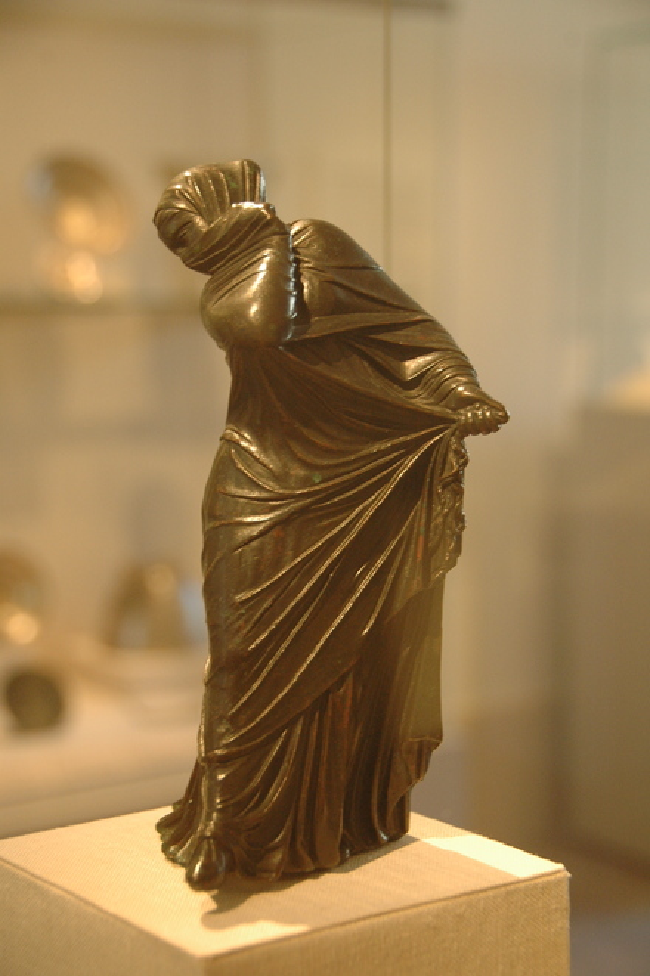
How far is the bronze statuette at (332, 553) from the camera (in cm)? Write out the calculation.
Endpoints: (362, 248), (274, 879)
Real size ≈ 18.8 cm
Apparent size = √((362 - 274)² + (879 - 248)²) = 637 px
Focal length ≈ 2110 px
Depth = focal length × real size / apparent size = 2110 × 18.8 / 637 = 62.3 cm
